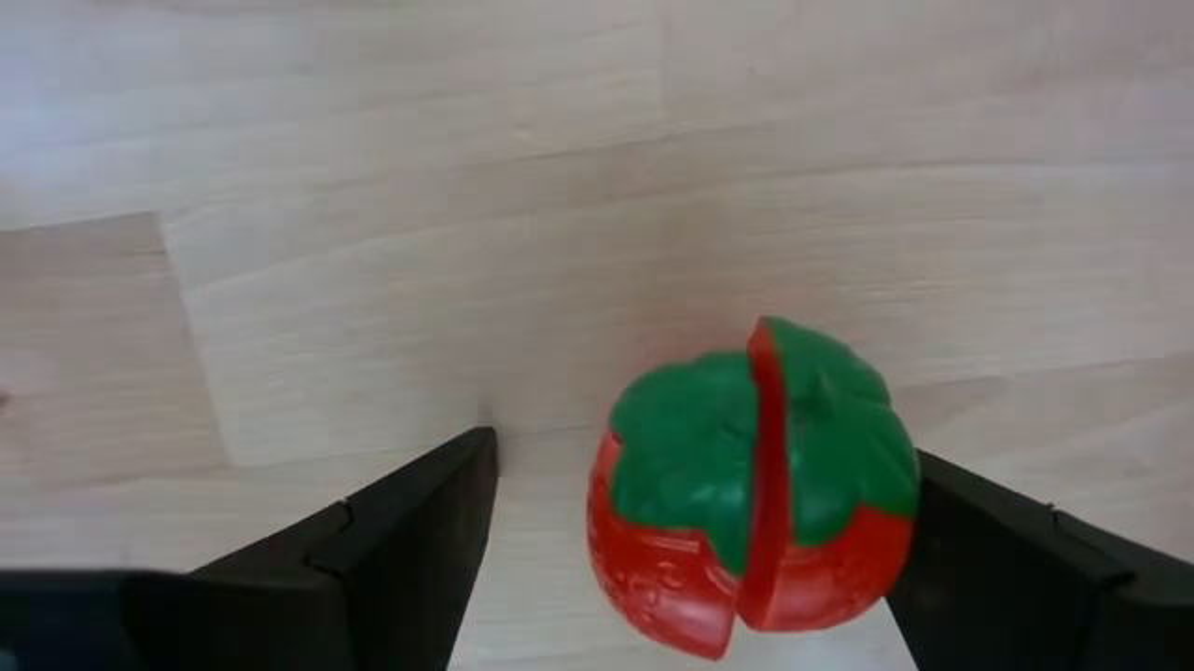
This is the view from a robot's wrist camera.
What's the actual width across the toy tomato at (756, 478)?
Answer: 4.4cm
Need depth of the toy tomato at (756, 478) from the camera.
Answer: 7.5cm
